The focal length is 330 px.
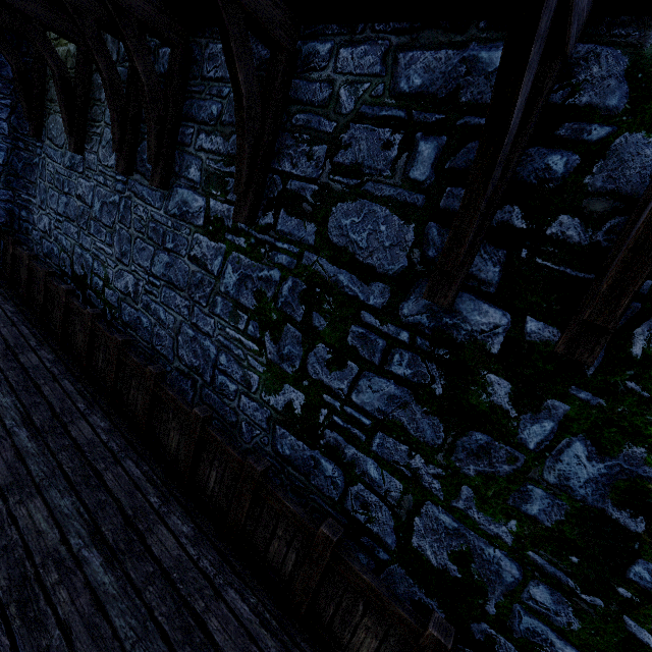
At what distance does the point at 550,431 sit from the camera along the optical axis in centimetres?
216

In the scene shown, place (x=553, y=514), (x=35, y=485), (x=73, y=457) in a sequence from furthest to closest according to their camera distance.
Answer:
(x=73, y=457) > (x=35, y=485) > (x=553, y=514)

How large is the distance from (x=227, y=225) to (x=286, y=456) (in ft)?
8.71

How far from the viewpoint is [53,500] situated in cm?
334

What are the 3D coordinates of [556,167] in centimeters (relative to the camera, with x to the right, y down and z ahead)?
(145, -100, 205)

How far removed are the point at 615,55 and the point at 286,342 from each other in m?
3.08

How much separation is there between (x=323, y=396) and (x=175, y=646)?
2.29m

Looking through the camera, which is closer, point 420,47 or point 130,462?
point 420,47

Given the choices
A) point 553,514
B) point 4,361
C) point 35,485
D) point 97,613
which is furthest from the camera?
point 4,361

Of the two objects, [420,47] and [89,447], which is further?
[89,447]

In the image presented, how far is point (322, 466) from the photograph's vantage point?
322 centimetres

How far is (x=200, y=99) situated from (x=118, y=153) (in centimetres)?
158

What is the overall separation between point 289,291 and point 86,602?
3.14 meters

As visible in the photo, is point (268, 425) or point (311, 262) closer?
point (311, 262)

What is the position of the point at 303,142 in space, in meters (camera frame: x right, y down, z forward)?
(-0.22, -1.74, 3.09)

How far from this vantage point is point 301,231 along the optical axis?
317cm

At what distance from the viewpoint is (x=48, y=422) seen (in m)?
4.21

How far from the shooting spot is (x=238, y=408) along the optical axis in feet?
12.6

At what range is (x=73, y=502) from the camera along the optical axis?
3.39 meters

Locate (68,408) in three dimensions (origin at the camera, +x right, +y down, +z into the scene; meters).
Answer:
(-3.58, 1.14, 4.54)

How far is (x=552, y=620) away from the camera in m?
2.22

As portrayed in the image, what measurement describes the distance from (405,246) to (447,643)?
2878 millimetres

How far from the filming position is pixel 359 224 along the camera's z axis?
283 centimetres
